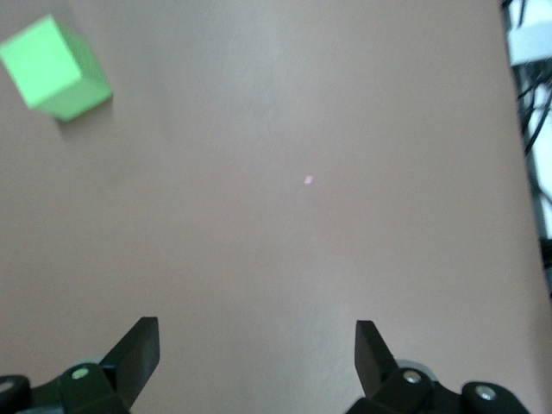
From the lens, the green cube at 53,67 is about 311 millimeters away.
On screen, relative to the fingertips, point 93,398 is lower.
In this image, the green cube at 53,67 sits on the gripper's left.
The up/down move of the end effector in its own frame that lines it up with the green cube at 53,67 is 183 millimeters up.
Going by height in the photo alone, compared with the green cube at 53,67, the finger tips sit lower.
